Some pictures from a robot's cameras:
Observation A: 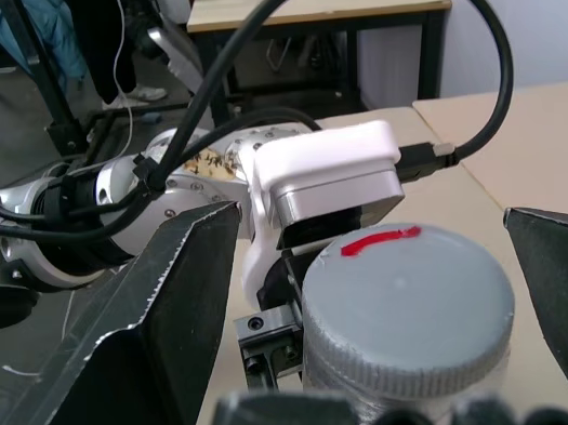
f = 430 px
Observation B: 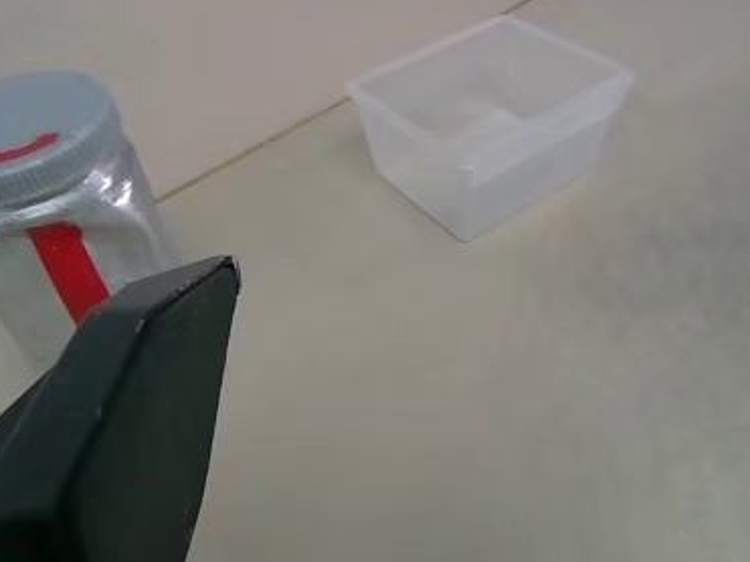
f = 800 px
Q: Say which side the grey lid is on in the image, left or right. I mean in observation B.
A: left
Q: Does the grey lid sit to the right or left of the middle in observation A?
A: right
